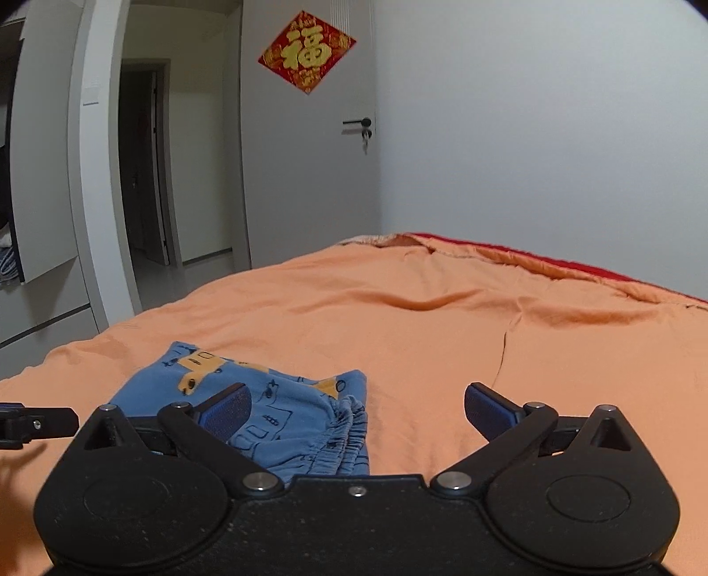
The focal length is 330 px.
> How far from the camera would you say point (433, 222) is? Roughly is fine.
roughly 176 centimeters
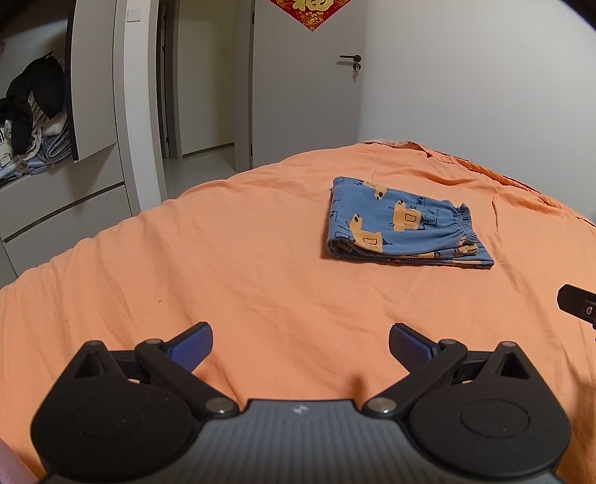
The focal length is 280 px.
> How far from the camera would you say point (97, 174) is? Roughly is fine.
roughly 116 centimeters
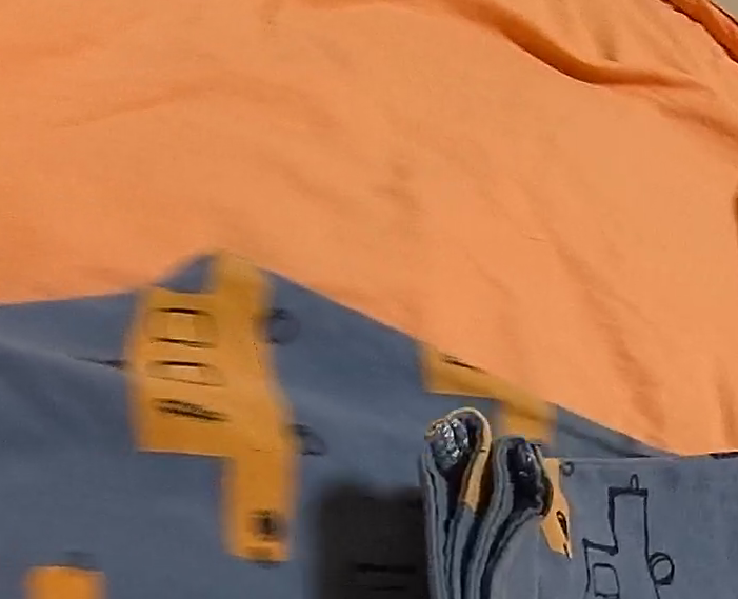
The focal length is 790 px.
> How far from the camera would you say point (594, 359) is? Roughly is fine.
roughly 28 centimeters
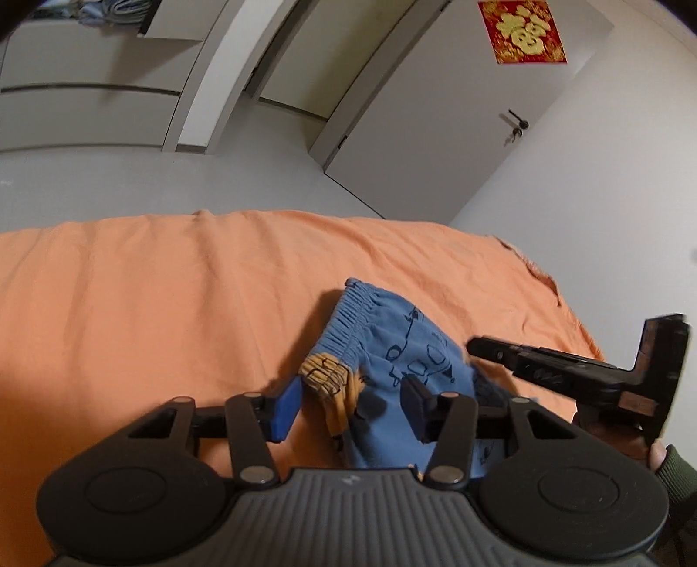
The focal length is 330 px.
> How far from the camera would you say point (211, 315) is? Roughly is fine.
roughly 17 centimeters
